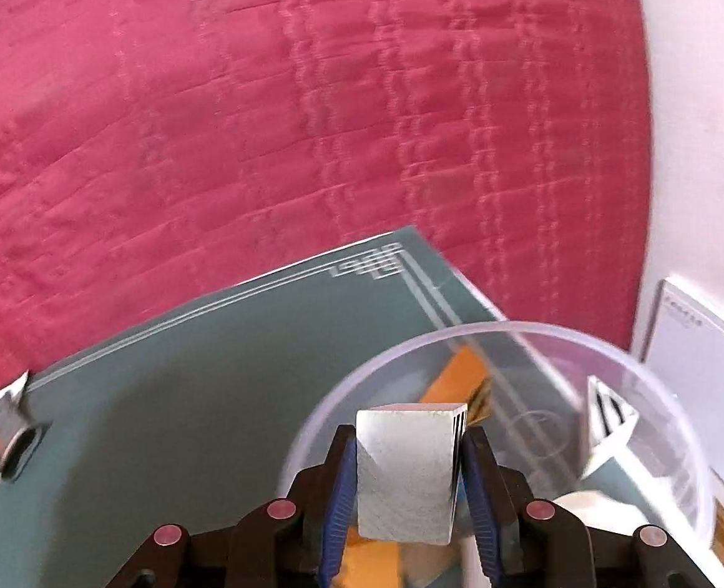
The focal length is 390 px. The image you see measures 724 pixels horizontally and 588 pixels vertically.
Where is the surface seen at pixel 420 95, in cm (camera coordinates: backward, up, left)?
(-43.2, 24.9, -6.5)

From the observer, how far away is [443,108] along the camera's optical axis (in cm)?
44.5

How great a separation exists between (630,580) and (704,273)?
0.756 metres

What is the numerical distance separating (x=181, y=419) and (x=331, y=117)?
0.360 metres

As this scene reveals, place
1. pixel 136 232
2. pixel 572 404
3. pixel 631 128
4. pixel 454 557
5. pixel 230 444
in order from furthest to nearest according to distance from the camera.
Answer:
pixel 631 128, pixel 136 232, pixel 230 444, pixel 572 404, pixel 454 557

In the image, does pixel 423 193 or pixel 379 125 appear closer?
pixel 379 125

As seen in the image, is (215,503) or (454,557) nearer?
(454,557)

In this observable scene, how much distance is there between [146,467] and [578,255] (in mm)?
668

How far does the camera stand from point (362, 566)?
13.5cm

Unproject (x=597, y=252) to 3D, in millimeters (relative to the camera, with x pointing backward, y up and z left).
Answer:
(-590, 84, -414)

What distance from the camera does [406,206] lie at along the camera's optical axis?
0.494 metres

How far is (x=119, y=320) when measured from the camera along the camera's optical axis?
0.459 meters

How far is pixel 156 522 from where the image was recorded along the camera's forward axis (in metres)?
0.207

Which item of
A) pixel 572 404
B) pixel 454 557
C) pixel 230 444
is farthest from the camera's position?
pixel 230 444

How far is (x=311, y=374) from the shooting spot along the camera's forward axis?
303 millimetres

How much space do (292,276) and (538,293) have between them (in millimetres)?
398

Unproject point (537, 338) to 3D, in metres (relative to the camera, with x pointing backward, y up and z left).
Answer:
(-0.236, -0.028, -0.116)

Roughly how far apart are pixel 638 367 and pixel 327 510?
206mm

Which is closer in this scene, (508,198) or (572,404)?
(572,404)

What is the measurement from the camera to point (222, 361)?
0.346 metres

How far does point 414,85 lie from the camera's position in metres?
0.425

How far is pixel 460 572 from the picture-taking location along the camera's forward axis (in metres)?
0.147

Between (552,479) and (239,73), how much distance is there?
0.477m
